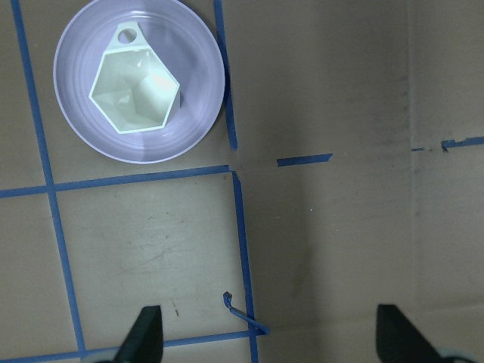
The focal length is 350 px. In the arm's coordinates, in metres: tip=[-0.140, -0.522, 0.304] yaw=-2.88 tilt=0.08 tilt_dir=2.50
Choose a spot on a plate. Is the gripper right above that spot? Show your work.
Plate: at (177, 34)
Where the gripper would land: (242, 187)
Offset right in the image ≈ -0.077 m
Offset up in the image ≈ 0.192 m
Image right, in the arm's axes = (cos(yaw), sin(yaw)) = (cos(-2.88), sin(-2.88)) = (-0.966, -0.259)
Image up, in the arm's axes = (-sin(yaw), cos(yaw)) = (0.259, -0.966)
Move = offset right × image right + offset up × image up = -0.077 × (-0.966, -0.259) + 0.192 × (0.259, -0.966) = (0.124, -0.166) m
Target = tip + move = (-0.140, -0.522) + (0.124, -0.166) = (-0.016, -0.688) m
Length of the move = √(0.124² + (-0.166)²) = 0.207 m
Lined up (within 0.02 m)? 0.207 ≥ 0.02, so no
